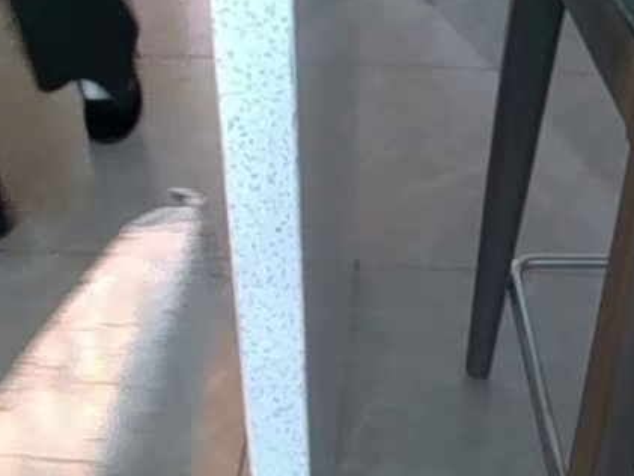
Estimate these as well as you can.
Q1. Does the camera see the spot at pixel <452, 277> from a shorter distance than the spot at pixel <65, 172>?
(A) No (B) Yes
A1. (B) Yes

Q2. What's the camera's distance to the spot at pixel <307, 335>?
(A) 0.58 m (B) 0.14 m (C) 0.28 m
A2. (A) 0.58 m

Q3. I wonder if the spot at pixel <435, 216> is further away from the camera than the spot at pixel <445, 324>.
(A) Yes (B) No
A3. (A) Yes

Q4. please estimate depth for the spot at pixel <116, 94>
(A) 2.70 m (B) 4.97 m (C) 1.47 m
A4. (C) 1.47 m

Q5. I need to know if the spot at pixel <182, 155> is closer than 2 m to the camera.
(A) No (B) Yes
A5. (B) Yes

